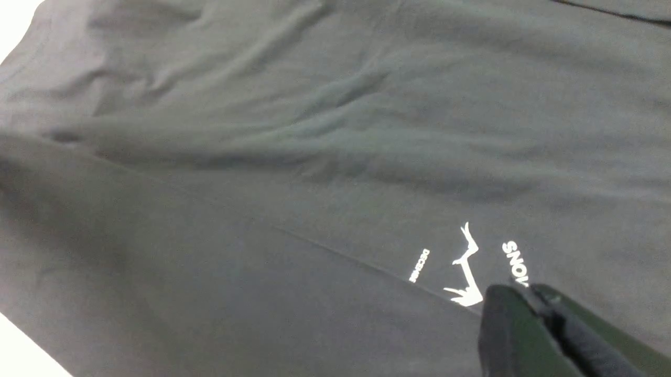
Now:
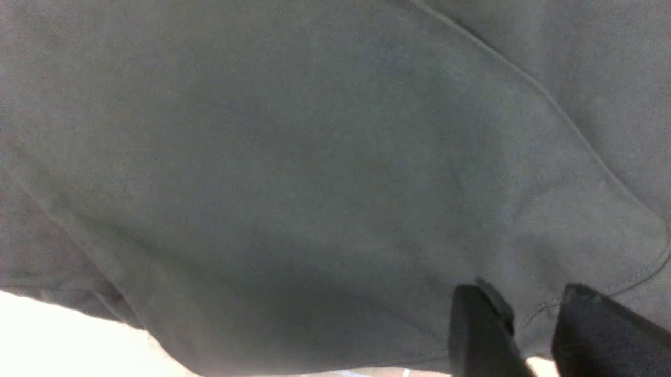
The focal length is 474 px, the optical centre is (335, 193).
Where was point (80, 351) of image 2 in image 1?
out of view
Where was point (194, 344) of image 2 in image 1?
out of view
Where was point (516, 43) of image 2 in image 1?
[547, 251]
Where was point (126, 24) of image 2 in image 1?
[292, 208]
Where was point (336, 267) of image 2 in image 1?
out of view
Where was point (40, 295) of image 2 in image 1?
out of view
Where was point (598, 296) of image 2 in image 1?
on the gripper
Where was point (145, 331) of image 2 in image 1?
out of view
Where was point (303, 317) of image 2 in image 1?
out of view
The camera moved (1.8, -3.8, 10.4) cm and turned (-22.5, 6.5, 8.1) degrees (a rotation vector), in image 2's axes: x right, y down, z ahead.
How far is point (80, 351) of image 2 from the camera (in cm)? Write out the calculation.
Match in image 1: out of view, so can't triangulate
Depth ≈ 24.6 cm
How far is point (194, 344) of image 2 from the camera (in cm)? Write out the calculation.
Match in image 1: out of view, so can't triangulate
Depth ≈ 23.7 cm
